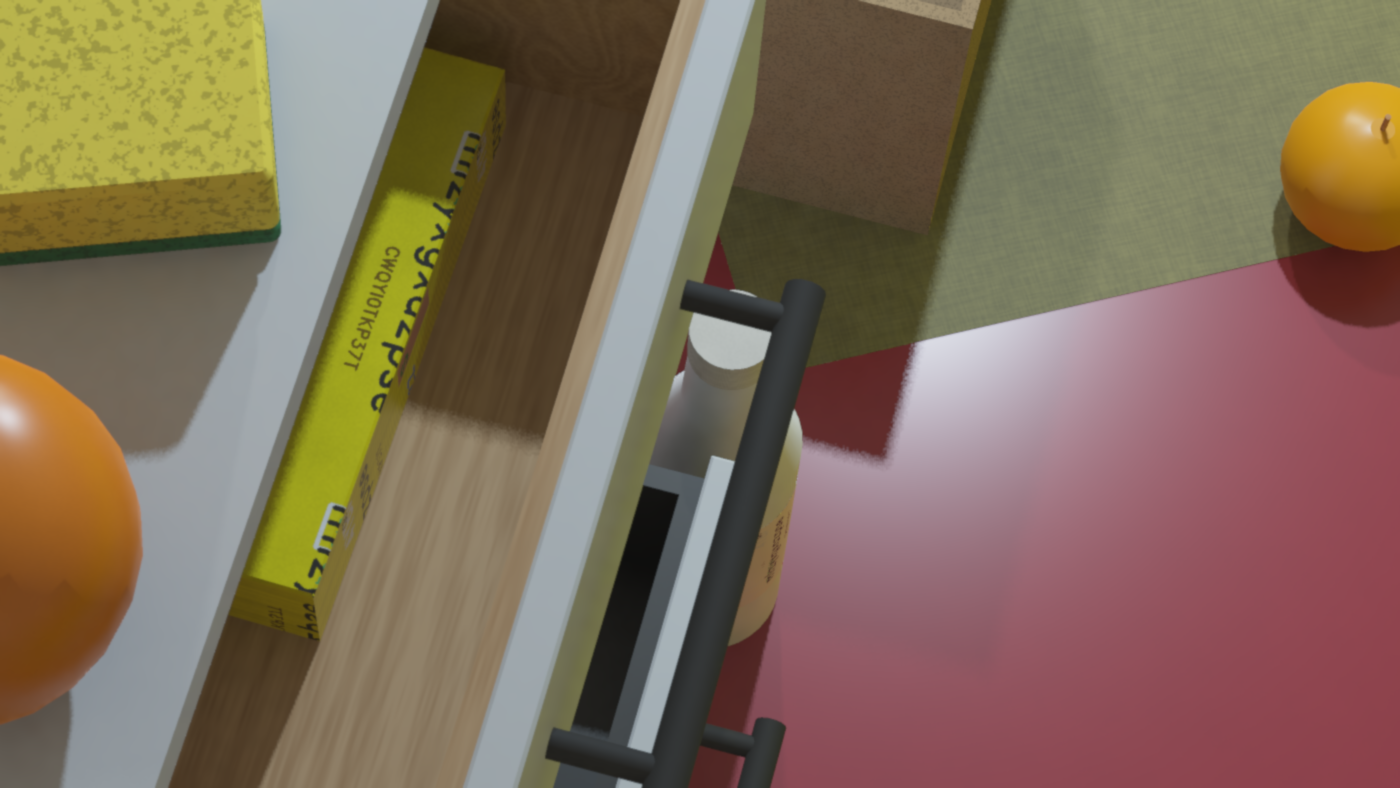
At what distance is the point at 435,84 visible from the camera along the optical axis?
960 mm

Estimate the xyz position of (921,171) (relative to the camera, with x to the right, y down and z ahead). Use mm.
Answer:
(90, -90, 1451)

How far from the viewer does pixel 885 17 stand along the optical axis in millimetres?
1353

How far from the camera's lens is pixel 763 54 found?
1401 mm

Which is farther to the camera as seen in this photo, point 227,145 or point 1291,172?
point 1291,172

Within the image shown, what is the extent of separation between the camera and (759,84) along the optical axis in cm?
142.3

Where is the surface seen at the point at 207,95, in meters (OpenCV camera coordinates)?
(-0.115, -0.069, 0.833)

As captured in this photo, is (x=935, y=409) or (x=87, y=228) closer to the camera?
(x=87, y=228)

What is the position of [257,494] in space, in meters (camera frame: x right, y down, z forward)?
(-0.103, 0.023, 0.829)

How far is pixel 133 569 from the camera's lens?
77.5cm

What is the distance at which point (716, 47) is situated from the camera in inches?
35.49

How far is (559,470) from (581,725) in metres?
0.41

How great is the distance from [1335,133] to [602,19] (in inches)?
22.77

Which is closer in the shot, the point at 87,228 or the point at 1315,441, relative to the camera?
the point at 87,228

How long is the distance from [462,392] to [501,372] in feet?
0.04

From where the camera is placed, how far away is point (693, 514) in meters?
1.22

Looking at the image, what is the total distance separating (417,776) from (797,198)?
2.047 ft

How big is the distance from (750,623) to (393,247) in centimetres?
49.6

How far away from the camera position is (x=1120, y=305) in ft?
4.88

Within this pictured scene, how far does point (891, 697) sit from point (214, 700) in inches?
21.04

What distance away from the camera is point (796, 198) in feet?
4.92
